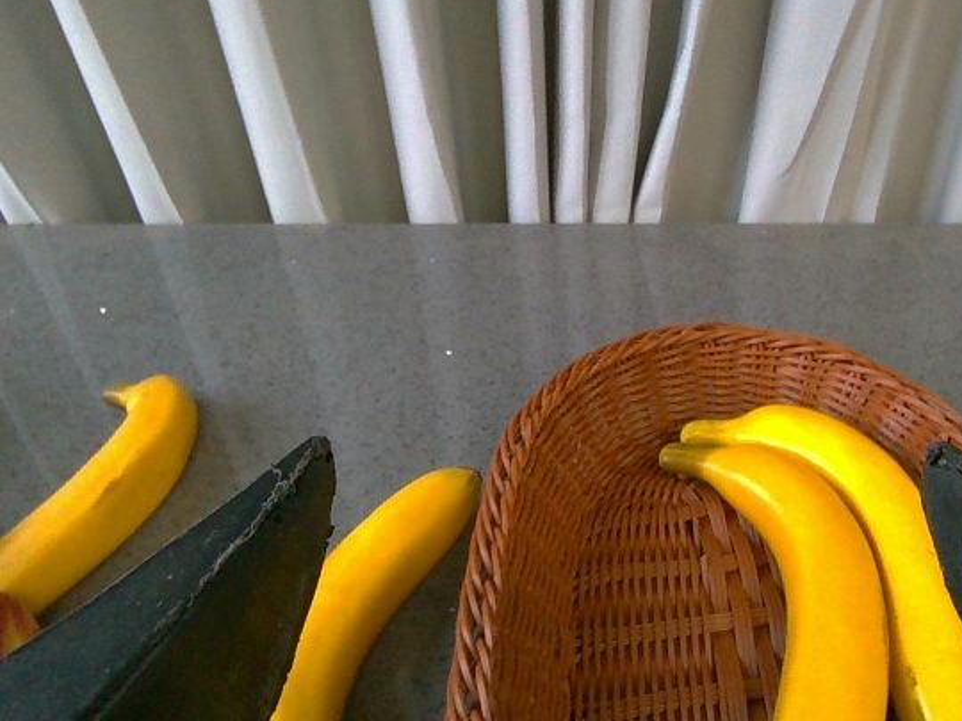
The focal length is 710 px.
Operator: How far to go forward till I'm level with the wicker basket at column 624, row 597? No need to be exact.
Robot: Looks like 14 cm.
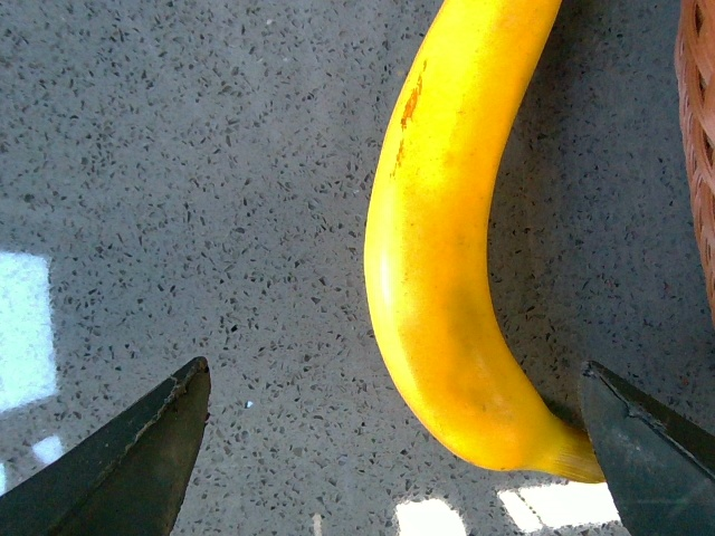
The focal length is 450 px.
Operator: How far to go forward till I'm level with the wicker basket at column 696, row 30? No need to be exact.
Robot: Looks like 6 cm.
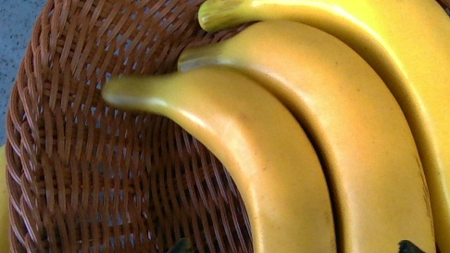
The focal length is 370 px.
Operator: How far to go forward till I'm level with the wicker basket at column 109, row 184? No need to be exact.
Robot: Looks like 8 cm.
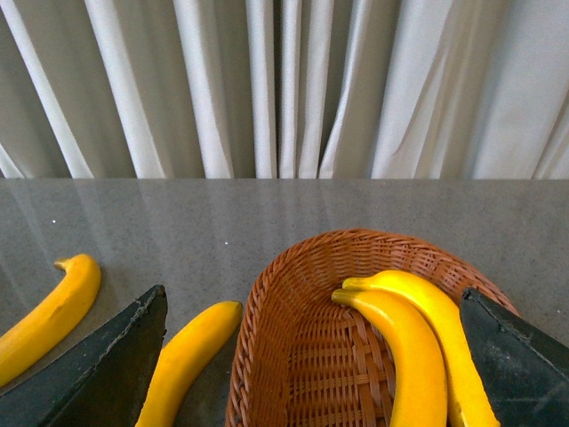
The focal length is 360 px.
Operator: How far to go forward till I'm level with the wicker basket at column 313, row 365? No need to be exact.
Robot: Looks like 14 cm.
